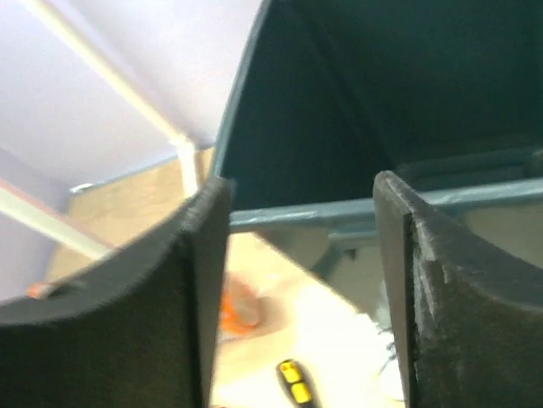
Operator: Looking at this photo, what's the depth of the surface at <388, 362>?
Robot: Roughly 60.4 cm
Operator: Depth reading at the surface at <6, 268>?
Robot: Roughly 97.8 cm
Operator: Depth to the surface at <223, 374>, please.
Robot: Roughly 72.4 cm
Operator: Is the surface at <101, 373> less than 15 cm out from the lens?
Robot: Yes
